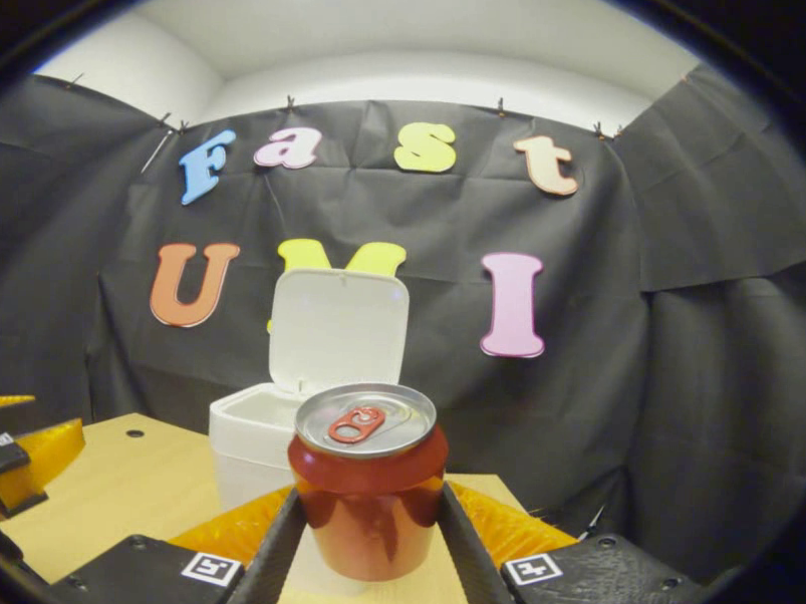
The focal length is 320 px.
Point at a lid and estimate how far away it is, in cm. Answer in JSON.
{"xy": [337, 337], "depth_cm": 45.0}
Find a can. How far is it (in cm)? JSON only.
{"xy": [368, 444], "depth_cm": 9.9}
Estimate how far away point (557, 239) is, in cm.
72.6
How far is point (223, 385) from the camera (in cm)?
82.6
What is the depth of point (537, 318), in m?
0.73
